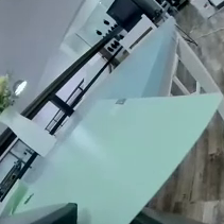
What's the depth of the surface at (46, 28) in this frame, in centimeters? About 389.7 centimeters from the camera.
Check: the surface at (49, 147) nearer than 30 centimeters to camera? no
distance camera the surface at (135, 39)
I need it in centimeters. 143.8 centimeters from the camera.
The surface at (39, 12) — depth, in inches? I'd estimate 141.2 inches.
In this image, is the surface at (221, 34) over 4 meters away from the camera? no
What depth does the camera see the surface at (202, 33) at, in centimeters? Its depth is about 237.0 centimeters.
